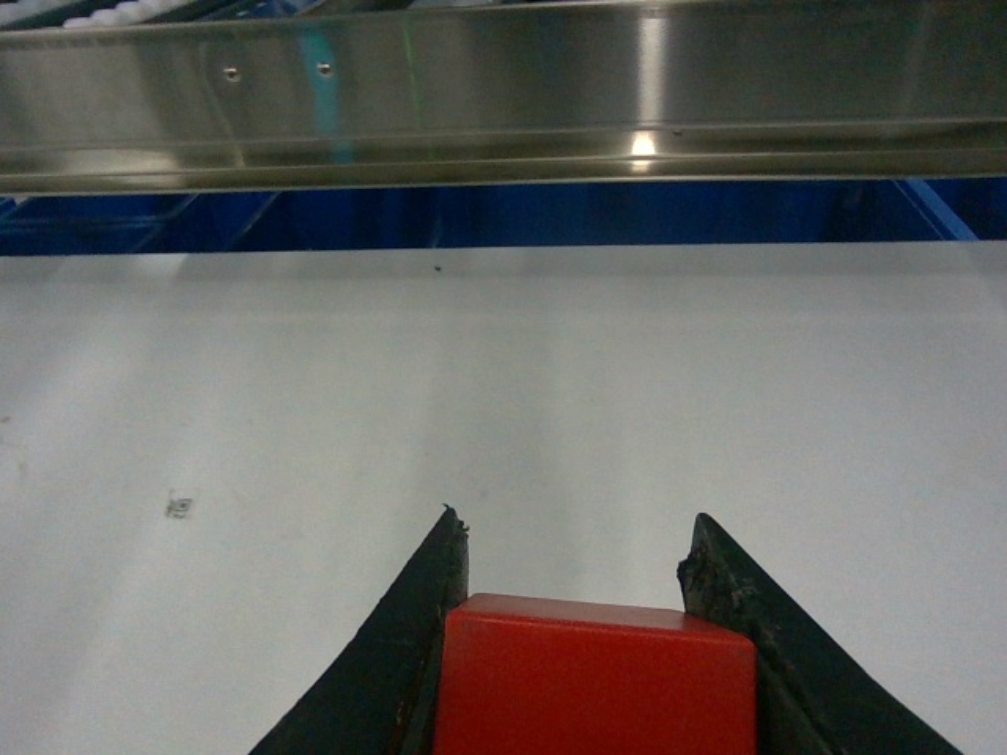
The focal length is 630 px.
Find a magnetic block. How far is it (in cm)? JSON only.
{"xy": [543, 677], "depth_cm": 6.7}
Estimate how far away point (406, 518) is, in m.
0.345
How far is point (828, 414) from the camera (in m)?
0.371
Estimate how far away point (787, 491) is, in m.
0.339
